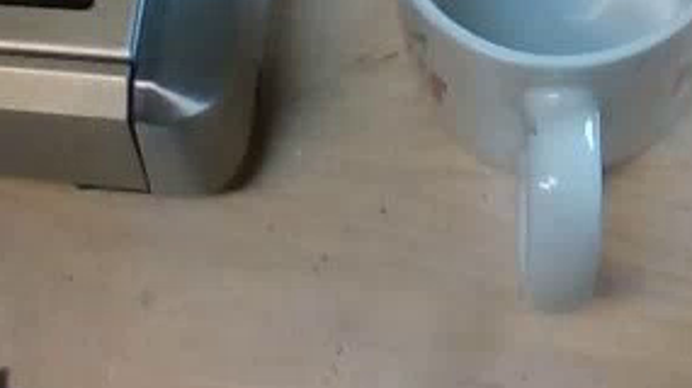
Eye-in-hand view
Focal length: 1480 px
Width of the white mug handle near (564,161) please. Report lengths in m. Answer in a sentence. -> The real width of the white mug handle near (564,161) is roughly 0.017 meters.
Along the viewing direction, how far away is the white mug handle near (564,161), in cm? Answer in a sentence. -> The white mug handle near (564,161) appears at a camera distance of 32.4 centimeters.
